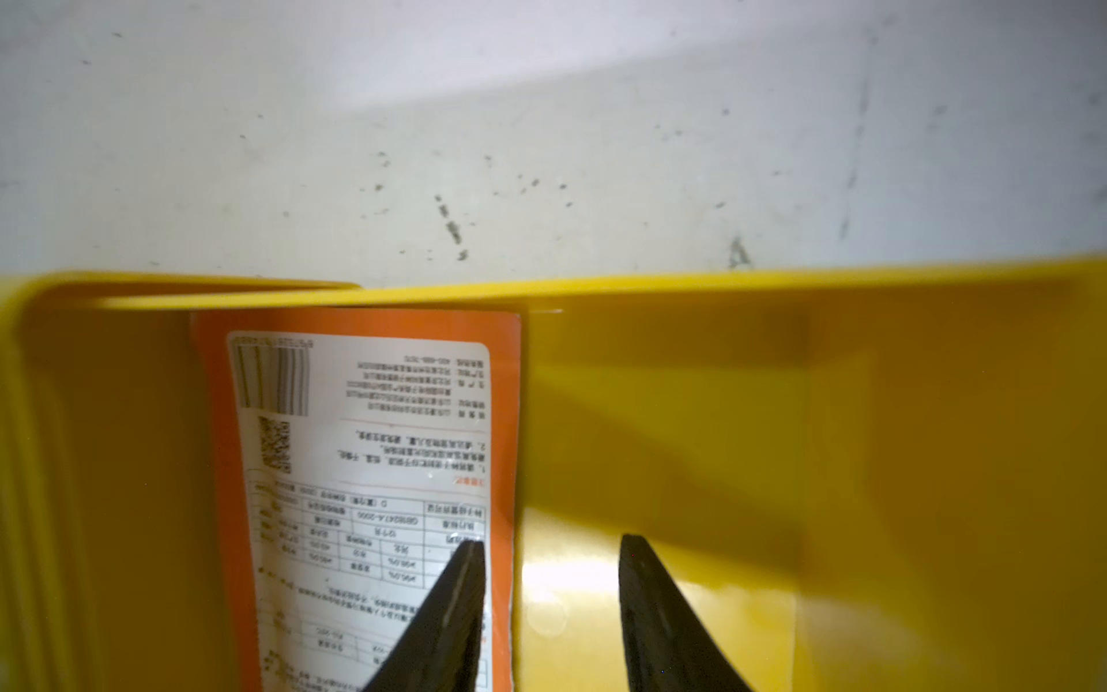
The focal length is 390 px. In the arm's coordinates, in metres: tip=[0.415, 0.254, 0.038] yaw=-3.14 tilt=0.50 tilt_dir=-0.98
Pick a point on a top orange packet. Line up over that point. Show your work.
Top orange packet: at (366, 405)
Spot straight below the gripper: (569, 522)
Gap right in the picture ≈ -0.063 m
Gap up in the picture ≈ 0.029 m
Picture right, in the arm's axes = (cos(yaw), sin(yaw)) = (cos(-3.14), sin(-3.14)) = (-1.000, -0.002)
Picture up, in the arm's axes = (-sin(yaw), cos(yaw)) = (0.002, -1.000)
Move = gap right × picture right + gap up × picture up = -0.063 × (-1.000, -0.002) + 0.029 × (0.002, -1.000) = (0.063, -0.029) m
Goal = tip + move = (0.415, 0.254) + (0.063, -0.029) = (0.478, 0.225) m
Distance to move = √(0.063² + (-0.029)²) = 0.069 m
Lined up to begin with (within 0.02 m)? 0.069 ≥ 0.02, so no
